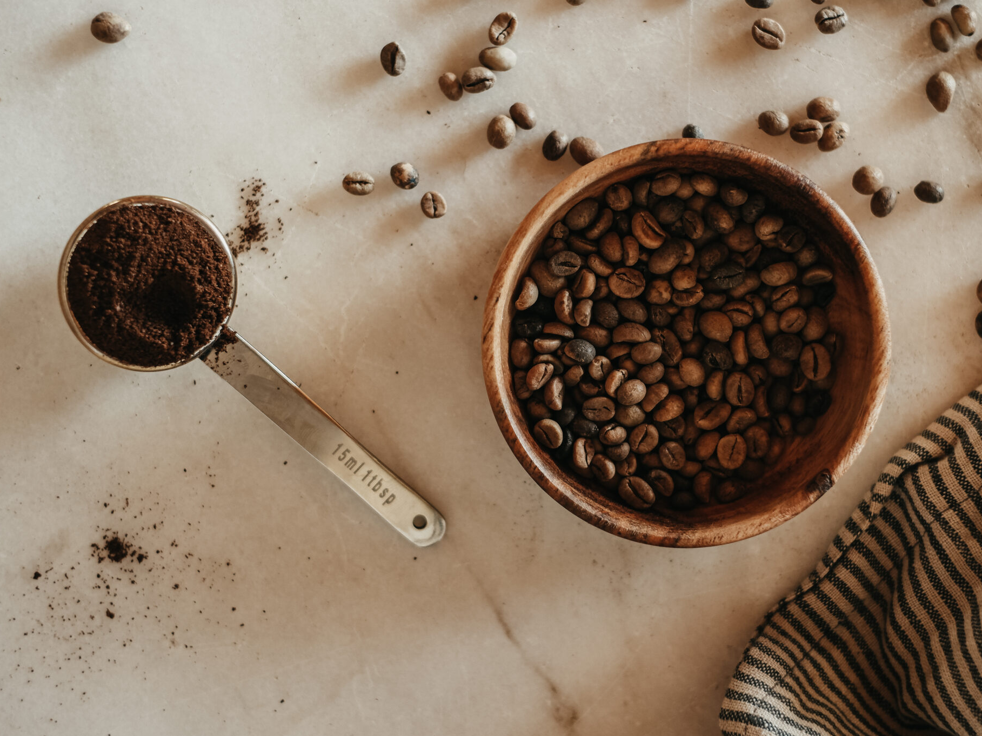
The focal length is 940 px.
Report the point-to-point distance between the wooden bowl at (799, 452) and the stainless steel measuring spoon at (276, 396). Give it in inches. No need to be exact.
5 inches
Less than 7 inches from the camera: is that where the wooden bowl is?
no
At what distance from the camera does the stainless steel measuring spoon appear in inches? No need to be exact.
9 inches
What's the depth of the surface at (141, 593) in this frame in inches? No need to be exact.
10 inches
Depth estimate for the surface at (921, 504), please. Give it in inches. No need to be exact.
10 inches
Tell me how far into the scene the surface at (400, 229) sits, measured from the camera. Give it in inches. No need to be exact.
10 inches
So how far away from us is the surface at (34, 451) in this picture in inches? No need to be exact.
10 inches
